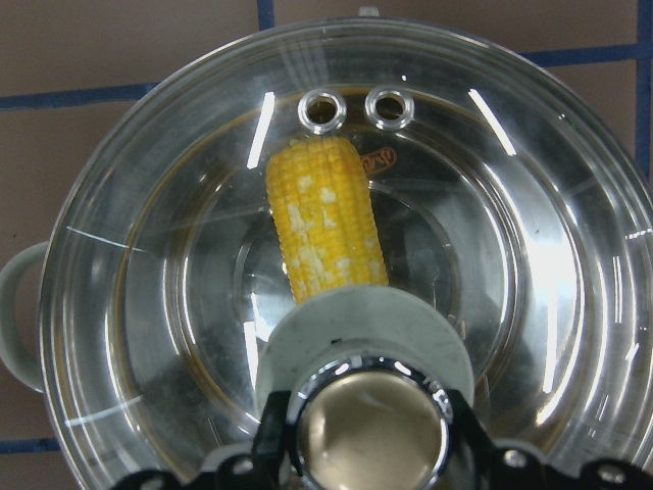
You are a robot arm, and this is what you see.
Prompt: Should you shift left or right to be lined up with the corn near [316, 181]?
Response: left

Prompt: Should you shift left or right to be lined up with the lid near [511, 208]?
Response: right

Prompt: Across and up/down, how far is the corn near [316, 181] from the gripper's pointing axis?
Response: left by 2 cm, up by 8 cm

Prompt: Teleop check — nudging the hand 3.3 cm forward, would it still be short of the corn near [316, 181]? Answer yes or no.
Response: yes

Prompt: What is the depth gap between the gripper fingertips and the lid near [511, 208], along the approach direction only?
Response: 8 cm

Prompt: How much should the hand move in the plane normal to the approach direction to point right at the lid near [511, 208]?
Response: right by 8 cm, up by 7 cm

